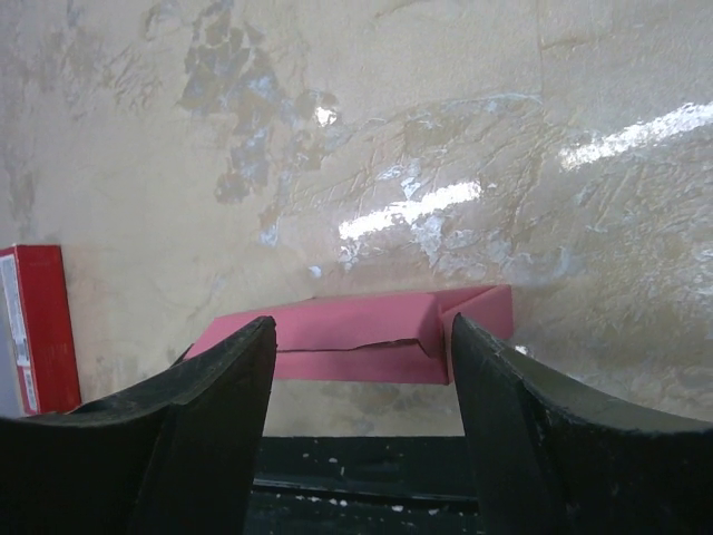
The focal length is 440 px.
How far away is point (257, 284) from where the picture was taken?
12.34 inches

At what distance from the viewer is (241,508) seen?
0.11 metres

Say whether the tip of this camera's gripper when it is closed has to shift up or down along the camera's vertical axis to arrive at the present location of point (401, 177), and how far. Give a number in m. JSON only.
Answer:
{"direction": "up", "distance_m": 0.071}

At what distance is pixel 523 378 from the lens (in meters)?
0.09

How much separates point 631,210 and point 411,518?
20.3 centimetres

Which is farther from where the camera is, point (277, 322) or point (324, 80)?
point (324, 80)

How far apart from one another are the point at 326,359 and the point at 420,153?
0.12 meters

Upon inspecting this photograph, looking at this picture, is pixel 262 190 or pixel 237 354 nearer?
pixel 237 354

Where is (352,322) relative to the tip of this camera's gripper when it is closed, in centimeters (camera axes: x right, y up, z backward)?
(-0.3, 0.0, -1.7)

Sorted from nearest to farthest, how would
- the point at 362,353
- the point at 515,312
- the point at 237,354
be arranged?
the point at 237,354 → the point at 362,353 → the point at 515,312

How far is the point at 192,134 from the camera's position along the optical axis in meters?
0.34

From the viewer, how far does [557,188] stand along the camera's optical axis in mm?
198

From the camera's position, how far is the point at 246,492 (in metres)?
0.11

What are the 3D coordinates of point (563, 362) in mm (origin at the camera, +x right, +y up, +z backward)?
(92, -41, -204)

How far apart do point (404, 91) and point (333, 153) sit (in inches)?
2.23

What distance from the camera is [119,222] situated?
411mm

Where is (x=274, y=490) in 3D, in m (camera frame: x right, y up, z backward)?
(-0.067, -0.161, -0.323)

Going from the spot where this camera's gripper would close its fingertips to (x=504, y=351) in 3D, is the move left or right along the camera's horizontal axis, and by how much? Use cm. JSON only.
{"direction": "right", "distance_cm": 3.6}

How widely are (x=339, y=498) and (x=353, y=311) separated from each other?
0.581 ft

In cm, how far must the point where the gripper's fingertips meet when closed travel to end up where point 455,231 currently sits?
10.0

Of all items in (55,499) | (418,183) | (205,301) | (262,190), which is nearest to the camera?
(55,499)

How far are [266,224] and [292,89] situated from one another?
90 millimetres

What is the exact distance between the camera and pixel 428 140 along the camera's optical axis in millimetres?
232

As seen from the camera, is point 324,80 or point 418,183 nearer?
point 418,183

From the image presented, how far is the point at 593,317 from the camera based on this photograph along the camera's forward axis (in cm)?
19.5

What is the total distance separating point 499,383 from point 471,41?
0.18m

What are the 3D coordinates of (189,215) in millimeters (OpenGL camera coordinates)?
(-141, 47, -350)
